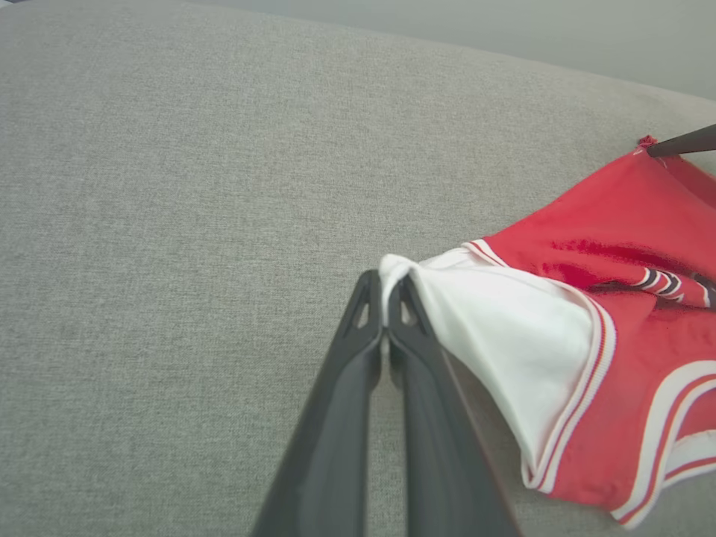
Of pixel (187, 230) and pixel (469, 106), the shallower in depth is pixel (187, 230).
In the real scene, pixel (713, 488) and pixel (469, 106) are separated by 0.30 metres, point to point.
The estimated distance from pixel (265, 61) to pixel (189, 59) is 0.06 metres.
The range from the camera to pixel (713, 488) is 0.18 metres.
Looking at pixel (189, 59) and pixel (131, 441), what sits nearer the lens is pixel (131, 441).
Looking at pixel (265, 61) and pixel (687, 33), what sits nearer the lens is pixel (265, 61).
